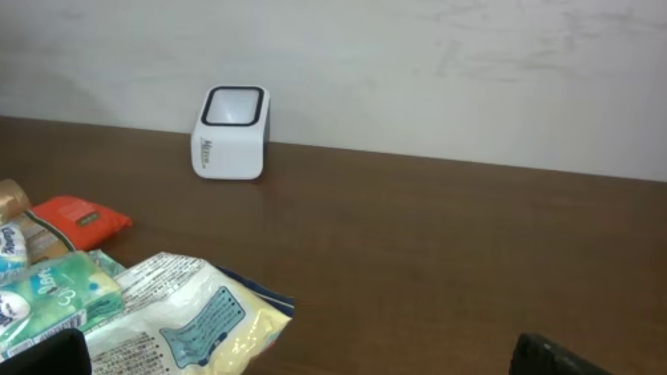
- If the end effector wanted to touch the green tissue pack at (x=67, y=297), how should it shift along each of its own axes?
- 14.4 centimetres left / 9.7 centimetres down / 14.4 centimetres forward
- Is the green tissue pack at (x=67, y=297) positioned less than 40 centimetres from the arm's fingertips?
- Yes
